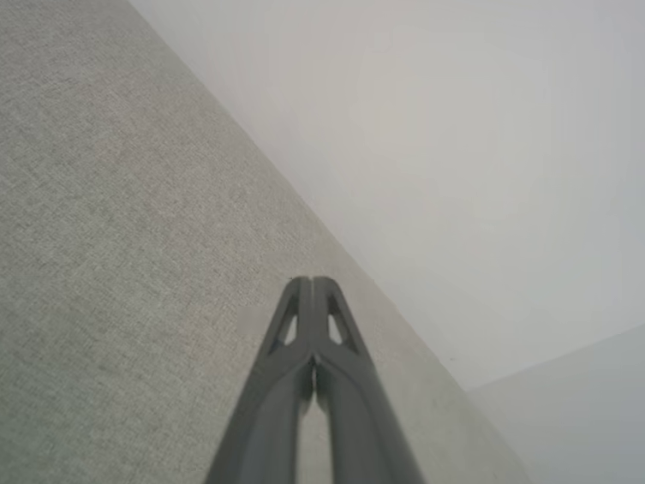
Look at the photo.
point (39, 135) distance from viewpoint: 0.206 metres.
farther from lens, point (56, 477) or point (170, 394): Point (170, 394).
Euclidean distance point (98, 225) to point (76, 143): 0.052 metres.
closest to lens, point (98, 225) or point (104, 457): Point (104, 457).
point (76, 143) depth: 0.222 metres.
